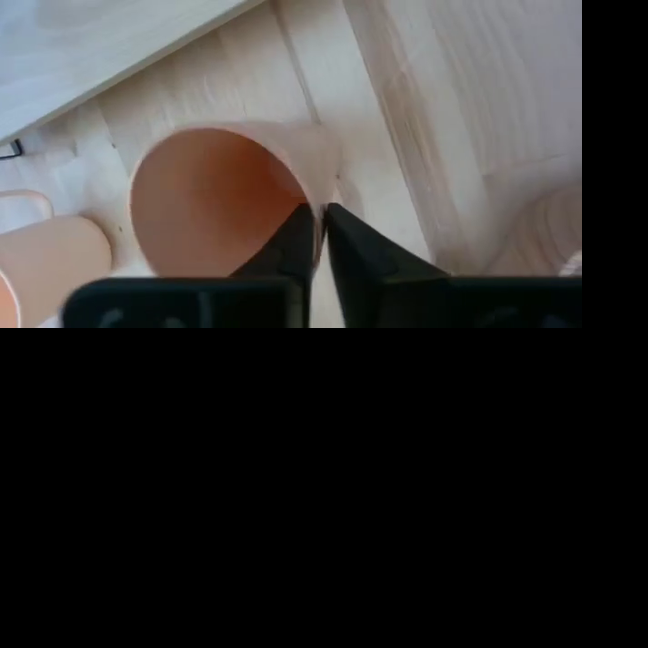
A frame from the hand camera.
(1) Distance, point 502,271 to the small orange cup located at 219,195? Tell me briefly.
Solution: 0.171 m or so.
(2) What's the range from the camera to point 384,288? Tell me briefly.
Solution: Roughly 0.055 m.
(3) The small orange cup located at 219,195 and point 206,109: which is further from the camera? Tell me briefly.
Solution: Point 206,109.
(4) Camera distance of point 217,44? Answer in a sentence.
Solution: Point 217,44 sits about 0.227 m away.
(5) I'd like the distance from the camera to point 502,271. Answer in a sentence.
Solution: Point 502,271 sits about 0.174 m away.
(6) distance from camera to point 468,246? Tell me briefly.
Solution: Depth: 0.205 m.
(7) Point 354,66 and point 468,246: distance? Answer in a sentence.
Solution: The distance is about 0.149 m.
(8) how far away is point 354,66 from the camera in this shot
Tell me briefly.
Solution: Roughly 0.203 m.
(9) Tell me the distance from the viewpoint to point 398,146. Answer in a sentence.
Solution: Point 398,146 sits about 0.205 m away.
